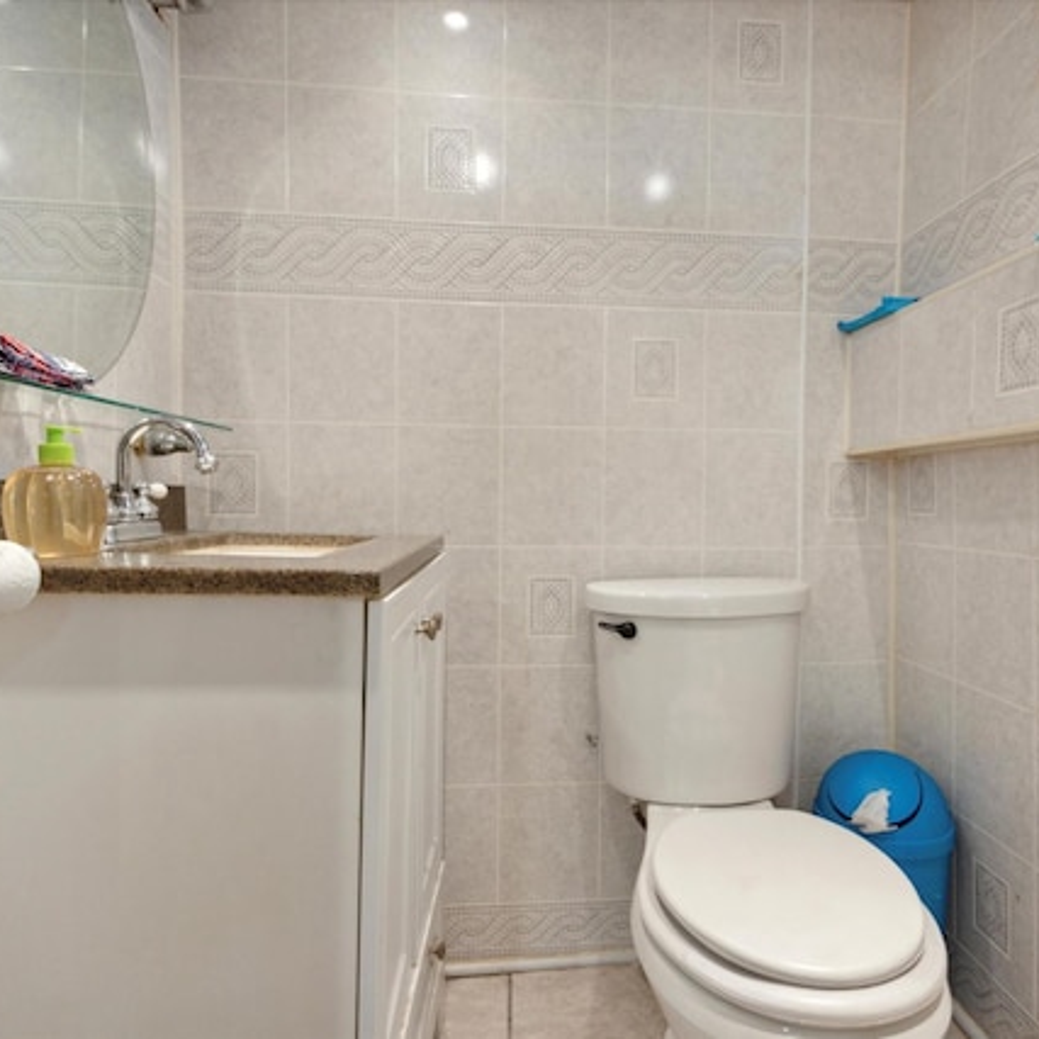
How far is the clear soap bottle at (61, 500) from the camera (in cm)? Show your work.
Opposite edges: (54, 424), (54, 559)
Real size ≈ 15.1 cm
Size in pixels = 559 - 424 = 135 px
Focal length ≈ 700 px
Distance = focal length × real size / size in pixels = 700 × 15.1 / 135 = 78.3 cm
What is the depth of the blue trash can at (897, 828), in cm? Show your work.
Opposite edges: (820, 777), (951, 900)
Real size ≈ 31.9 cm
Size in pixels = √((951 - 820)² + (900 - 777)²) = 180 px
Distance = focal length × real size / size in pixels = 700 × 31.9 / 180 = 124.1 cm
